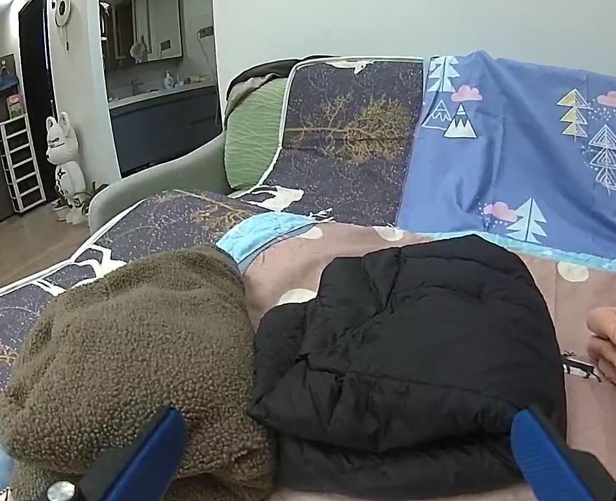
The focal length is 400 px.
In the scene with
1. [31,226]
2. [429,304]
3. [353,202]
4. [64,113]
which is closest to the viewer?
[429,304]

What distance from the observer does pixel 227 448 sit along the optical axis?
247 mm

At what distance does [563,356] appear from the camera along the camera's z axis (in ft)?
1.402

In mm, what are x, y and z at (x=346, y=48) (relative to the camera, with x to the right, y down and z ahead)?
(116, -699, 1246)

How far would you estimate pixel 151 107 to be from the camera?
2732 mm

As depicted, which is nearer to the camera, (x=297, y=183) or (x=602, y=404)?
(x=602, y=404)

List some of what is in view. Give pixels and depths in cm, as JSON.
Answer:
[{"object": "blue tree-print cloth", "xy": [607, 155], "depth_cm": 75.4}, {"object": "folded black puffer jacket", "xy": [412, 350], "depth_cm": 28.1}, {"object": "folded brown fleece", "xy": [132, 376], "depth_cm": 25.3}, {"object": "white figurine", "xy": [64, 161], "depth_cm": 256.1}]

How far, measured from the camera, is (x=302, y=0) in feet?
4.226

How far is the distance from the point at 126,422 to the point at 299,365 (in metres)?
0.141

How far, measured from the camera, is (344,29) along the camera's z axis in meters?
1.231

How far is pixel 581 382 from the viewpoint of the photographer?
33.0cm

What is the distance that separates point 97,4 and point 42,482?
9.717ft

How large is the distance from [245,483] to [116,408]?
0.109 meters

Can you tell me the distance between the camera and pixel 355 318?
0.353m

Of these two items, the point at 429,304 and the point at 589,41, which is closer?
the point at 429,304

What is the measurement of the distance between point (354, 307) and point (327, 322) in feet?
0.110

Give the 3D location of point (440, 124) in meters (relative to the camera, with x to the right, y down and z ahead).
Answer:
(0.337, -0.337, 0.970)

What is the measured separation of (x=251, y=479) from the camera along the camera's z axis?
255 millimetres
